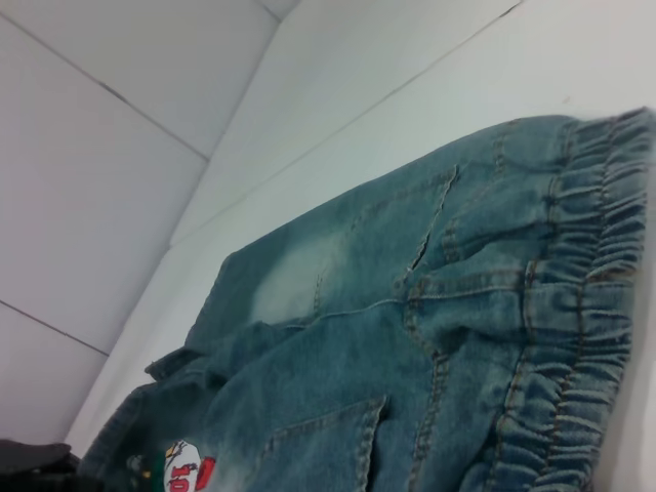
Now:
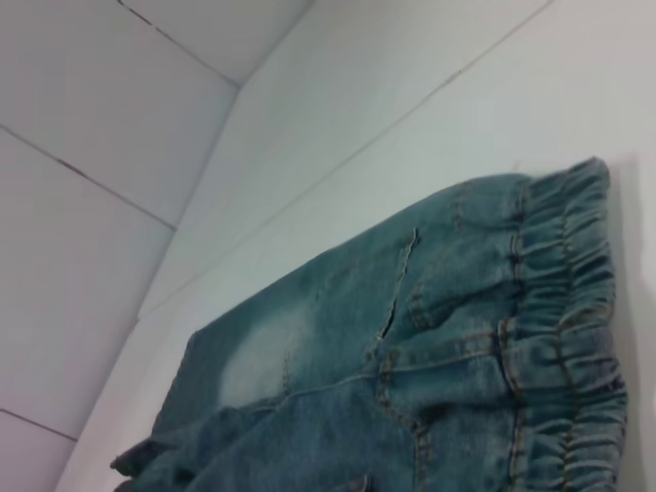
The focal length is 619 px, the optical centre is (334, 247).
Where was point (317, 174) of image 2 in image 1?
[361, 107]
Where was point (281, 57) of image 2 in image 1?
out of view
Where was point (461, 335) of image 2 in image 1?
[489, 269]
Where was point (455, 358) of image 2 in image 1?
[479, 289]
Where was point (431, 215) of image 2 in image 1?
[472, 154]
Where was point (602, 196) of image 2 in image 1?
[647, 147]
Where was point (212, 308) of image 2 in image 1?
[249, 231]
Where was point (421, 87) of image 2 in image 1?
[476, 23]
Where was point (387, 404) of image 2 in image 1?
[413, 329]
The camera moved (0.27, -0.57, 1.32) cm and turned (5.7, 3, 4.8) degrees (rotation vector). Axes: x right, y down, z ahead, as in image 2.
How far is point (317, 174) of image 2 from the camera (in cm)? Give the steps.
In image 1: (361, 107)
Lens distortion: small
Corrected for the turn = (361, 107) rotated by (-5.7, -3, -4.8) degrees = (319, 170)
Shift in y = 170 - 174 = -4 px, too small to triangulate
Depth by eye ≈ 64.9 cm
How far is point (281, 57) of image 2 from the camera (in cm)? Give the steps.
In image 1: out of view, so can't triangulate
Depth by eye ≈ 114.3 cm
